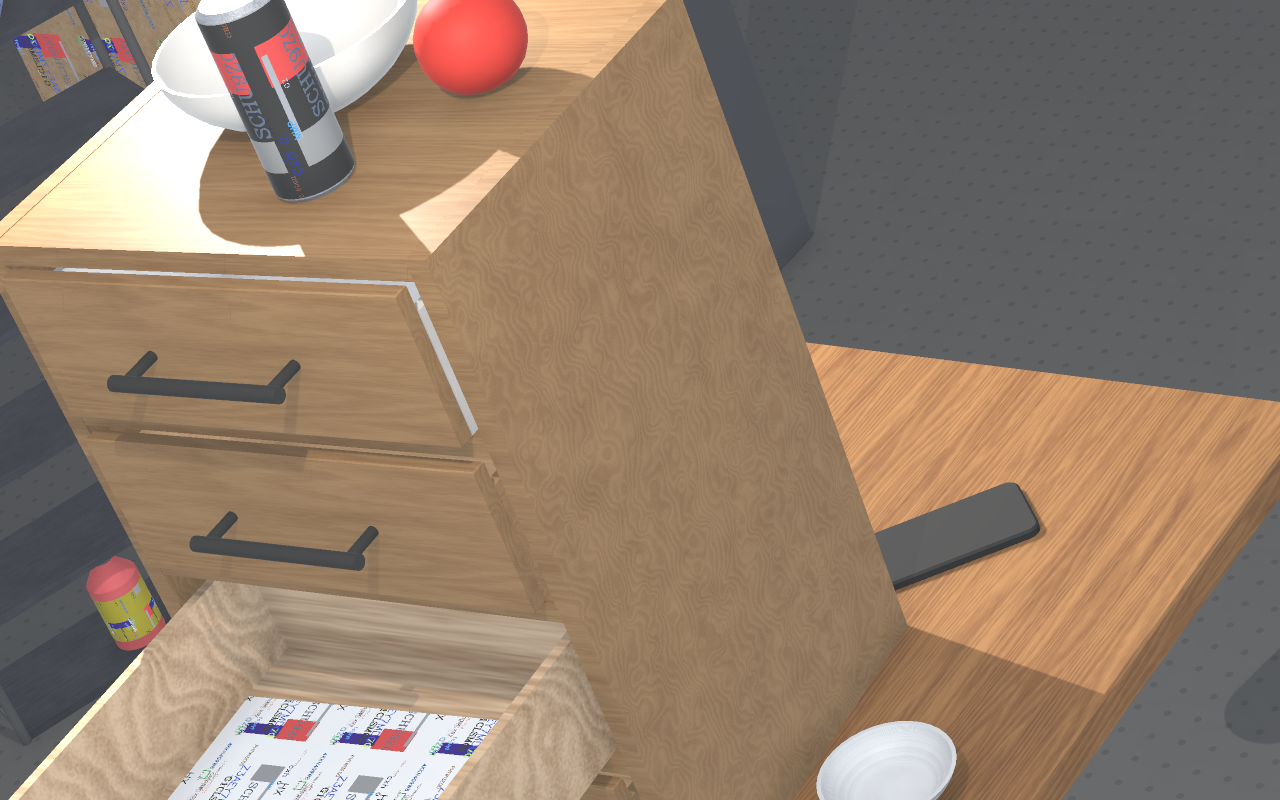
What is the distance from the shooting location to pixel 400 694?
6.809ft

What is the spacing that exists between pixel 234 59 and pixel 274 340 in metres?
0.173

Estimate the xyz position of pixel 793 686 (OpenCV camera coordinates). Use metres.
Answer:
(0.106, 0.198, 2.077)

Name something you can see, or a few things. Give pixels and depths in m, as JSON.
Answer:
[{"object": "can", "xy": [277, 96], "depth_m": 1.800}]

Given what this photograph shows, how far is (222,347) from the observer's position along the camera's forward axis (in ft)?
6.110

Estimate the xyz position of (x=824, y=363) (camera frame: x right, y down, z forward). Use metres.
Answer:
(0.155, -0.031, 2.526)

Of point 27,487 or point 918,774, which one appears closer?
point 918,774

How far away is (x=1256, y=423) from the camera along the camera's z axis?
2.263m

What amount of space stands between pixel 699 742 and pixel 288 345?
1.299 ft

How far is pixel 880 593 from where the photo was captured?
2165 millimetres

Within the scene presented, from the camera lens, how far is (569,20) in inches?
76.12

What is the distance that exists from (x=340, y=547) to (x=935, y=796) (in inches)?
16.99

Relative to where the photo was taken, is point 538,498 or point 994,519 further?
point 994,519

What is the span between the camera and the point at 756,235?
6.589ft

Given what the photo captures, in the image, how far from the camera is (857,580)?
2.138 meters

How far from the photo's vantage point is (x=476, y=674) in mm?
2065

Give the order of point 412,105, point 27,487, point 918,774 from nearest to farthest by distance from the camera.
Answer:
point 412,105
point 918,774
point 27,487

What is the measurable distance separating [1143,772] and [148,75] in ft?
4.807
